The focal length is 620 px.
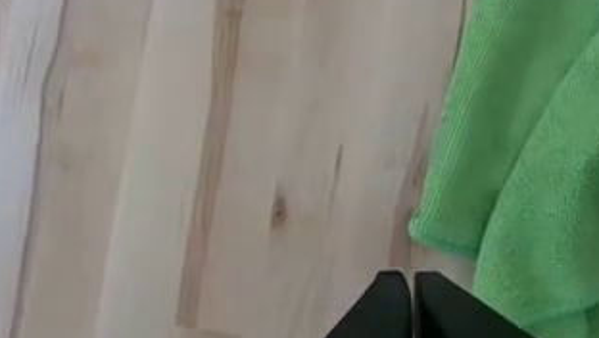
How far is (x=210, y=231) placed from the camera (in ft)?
1.116

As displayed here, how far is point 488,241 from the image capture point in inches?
10.89

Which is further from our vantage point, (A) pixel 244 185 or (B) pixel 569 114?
(A) pixel 244 185

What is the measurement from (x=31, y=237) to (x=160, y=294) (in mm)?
83

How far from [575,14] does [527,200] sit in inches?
3.85

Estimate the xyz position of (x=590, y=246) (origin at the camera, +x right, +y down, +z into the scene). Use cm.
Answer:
(12.8, 3.4, 26.2)

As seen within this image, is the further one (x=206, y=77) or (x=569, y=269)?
(x=206, y=77)

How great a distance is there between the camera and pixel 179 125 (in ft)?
1.156

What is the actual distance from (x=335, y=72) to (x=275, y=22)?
0.045m

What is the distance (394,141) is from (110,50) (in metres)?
0.171

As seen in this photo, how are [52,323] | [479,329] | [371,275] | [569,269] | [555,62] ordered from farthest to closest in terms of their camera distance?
[52,323] > [371,275] > [555,62] > [569,269] > [479,329]

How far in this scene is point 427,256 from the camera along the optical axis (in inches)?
12.37

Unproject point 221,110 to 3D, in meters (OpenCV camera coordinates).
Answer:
(-0.042, -0.032, 0.348)

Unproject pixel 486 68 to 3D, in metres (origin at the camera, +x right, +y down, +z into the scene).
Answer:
(0.089, -0.048, 0.291)

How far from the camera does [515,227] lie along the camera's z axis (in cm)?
27.0

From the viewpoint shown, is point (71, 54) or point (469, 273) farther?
point (71, 54)

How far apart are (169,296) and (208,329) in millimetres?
28

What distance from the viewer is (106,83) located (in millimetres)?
365

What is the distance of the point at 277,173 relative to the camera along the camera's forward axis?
0.337 metres

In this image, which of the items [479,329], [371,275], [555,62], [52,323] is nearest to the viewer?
[479,329]

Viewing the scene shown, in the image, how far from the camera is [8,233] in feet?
1.195

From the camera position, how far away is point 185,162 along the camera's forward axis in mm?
349

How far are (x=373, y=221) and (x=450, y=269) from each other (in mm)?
46
